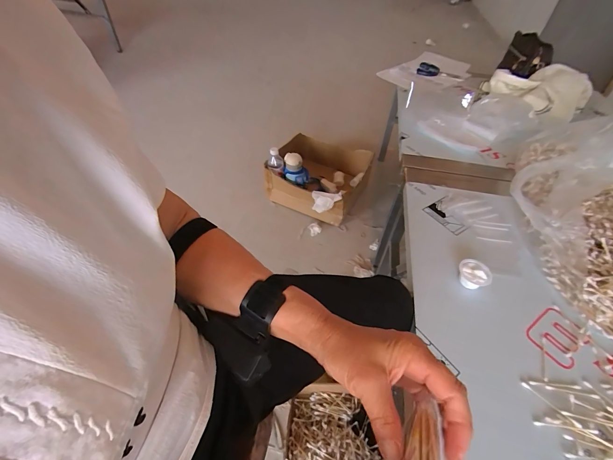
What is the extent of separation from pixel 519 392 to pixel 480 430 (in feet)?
0.30

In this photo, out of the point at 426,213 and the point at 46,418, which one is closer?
the point at 46,418

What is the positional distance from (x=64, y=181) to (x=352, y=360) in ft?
0.74

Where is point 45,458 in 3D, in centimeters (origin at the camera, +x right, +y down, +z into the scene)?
(-11.6, 10.1, 13.3)

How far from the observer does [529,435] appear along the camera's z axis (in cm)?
38.3

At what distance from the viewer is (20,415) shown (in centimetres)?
13.1

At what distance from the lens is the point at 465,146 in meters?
0.83

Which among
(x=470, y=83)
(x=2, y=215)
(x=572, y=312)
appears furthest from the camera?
(x=470, y=83)

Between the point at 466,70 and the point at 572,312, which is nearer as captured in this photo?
the point at 572,312

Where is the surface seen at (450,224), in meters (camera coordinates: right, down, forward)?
(0.304, -0.011, 0.633)

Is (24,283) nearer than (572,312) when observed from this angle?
Yes

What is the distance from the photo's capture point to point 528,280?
54.8 centimetres

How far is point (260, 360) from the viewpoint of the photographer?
276 millimetres

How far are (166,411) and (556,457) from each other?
18.08 inches

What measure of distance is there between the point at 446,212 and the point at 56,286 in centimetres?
66.5

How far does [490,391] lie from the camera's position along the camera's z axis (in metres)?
0.42

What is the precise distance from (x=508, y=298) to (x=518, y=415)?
7.39 inches

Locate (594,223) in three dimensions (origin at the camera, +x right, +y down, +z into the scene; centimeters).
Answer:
(58.1, -1.4, 60.5)

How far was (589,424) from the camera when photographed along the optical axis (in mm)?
388

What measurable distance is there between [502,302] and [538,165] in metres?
0.30

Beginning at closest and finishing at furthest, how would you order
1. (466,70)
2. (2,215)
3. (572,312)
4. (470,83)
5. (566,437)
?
(2,215) < (566,437) < (572,312) < (470,83) < (466,70)

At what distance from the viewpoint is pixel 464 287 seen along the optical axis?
1.745 ft

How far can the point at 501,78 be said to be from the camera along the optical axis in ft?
3.14
